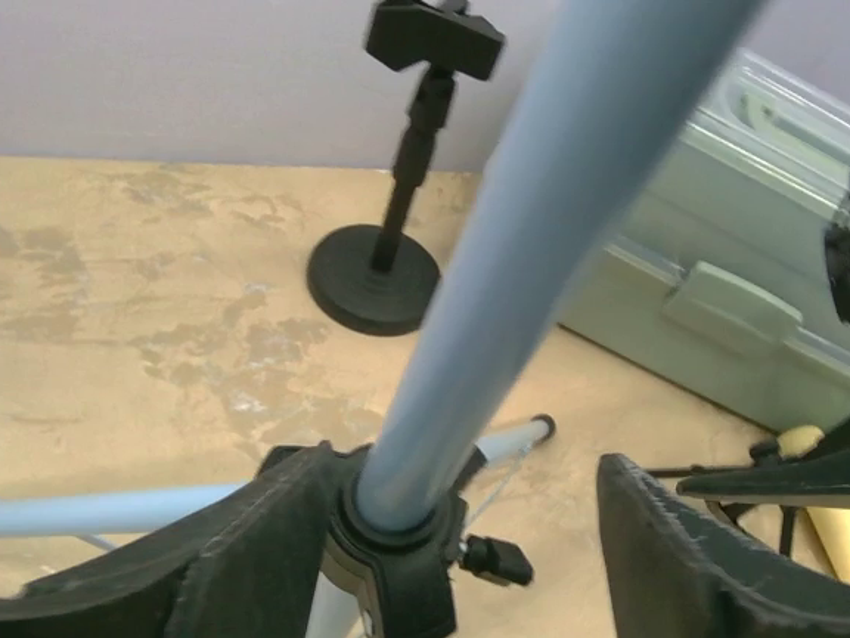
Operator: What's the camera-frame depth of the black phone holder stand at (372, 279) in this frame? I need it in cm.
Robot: About 50cm.
